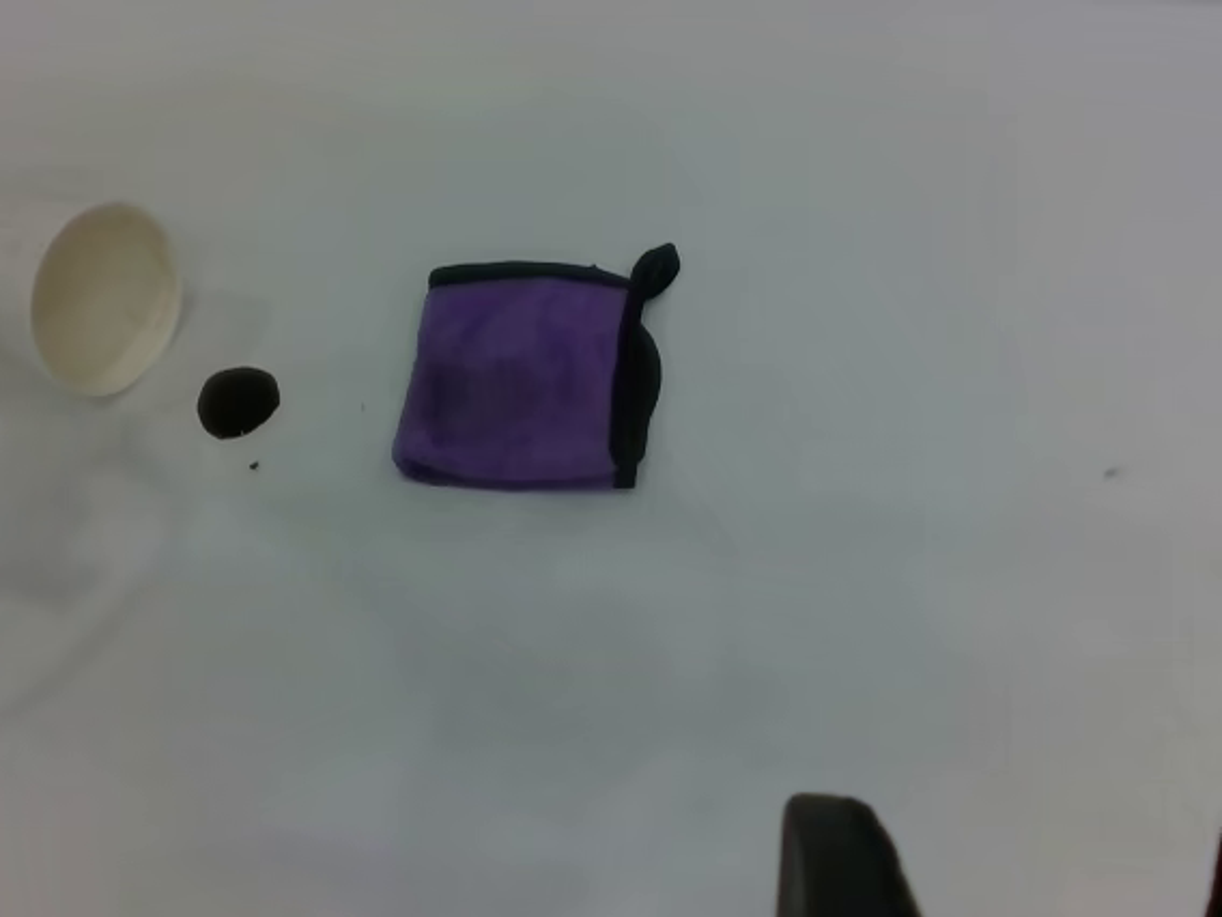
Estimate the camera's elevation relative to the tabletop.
476 mm
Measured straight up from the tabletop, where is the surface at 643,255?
0 mm
